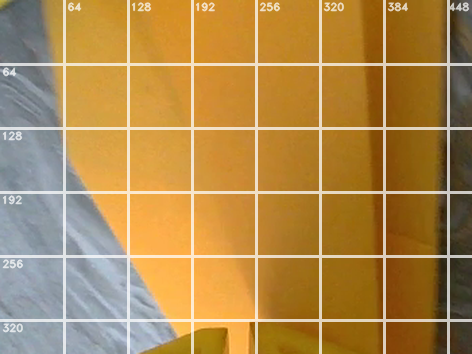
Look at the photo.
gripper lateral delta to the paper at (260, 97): 0.003 m right
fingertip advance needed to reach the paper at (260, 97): 0.014 m
